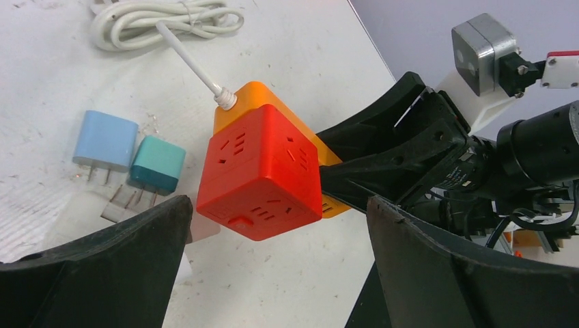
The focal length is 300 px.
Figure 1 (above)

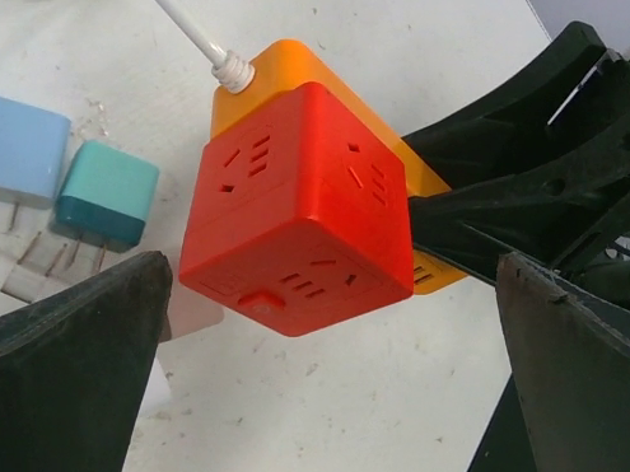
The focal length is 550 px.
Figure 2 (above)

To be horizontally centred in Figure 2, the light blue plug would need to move right.
